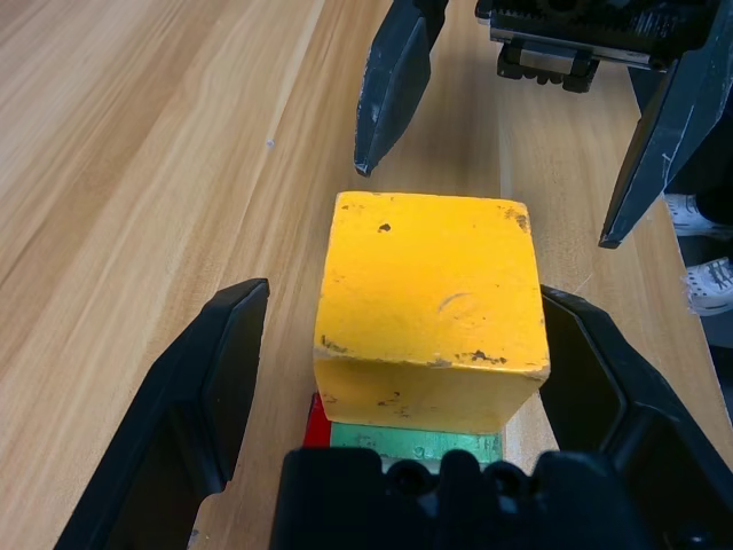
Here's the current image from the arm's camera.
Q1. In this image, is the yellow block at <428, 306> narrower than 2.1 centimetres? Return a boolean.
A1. false

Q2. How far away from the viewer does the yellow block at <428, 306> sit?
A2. Roughly 3.3 inches.

